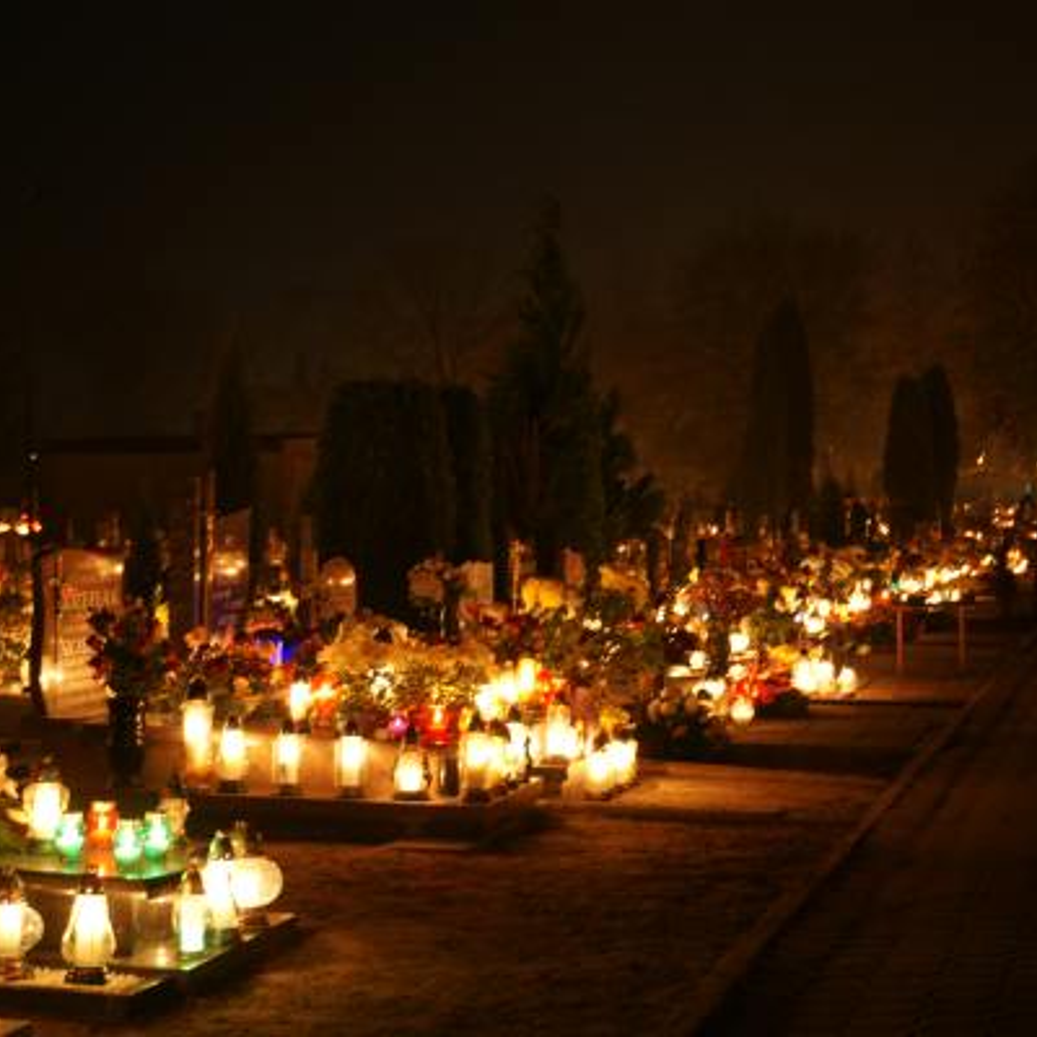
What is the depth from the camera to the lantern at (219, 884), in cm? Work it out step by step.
Opposite edges: (214, 833), (223, 935)
True span parallel to the image plane ≈ 33.4 cm
Span in the image = √((223 − 214)² + (935 − 833)²) = 102 px
Focal length ≈ 2240 px
Depth = focal length × true span ÷ span in the image = 2240 × 33.4 ÷ 102 = 733.5 cm
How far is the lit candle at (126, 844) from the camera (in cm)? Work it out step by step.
Opposite edges: (127, 818), (127, 867)
True span parallel to the image plane ≈ 16.1 cm
Span in the image = 867 − 818 = 49 px
Depth = focal length × true span ÷ span in the image = 2240 × 16.1 ÷ 49 = 736.0 cm
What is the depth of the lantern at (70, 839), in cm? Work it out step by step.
Opposite edges: (70, 811), (69, 860)
True span parallel to the image plane ≈ 14.3 cm
Span in the image = √((70 − 69)² + (860 − 811)²) = 49 px
Depth = focal length × true span ÷ span in the image = 2240 × 14.3 ÷ 49 = 653.7 cm
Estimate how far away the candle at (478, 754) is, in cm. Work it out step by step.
Opposite edges: (475, 718), (475, 801)
True span parallel to the image plane ≈ 32.9 cm
Span in the image = 801 − 718 = 83 px
Depth = focal length × true span ÷ span in the image = 2240 × 32.9 ÷ 83 = 887.9 cm
